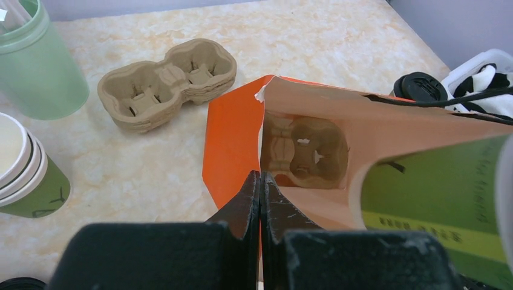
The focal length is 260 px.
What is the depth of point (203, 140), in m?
0.45
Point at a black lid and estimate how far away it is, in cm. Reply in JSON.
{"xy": [417, 87], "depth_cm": 44.1}
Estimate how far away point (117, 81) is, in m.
0.40
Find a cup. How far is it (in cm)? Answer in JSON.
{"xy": [467, 214], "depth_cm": 11.7}
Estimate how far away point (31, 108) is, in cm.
38.6
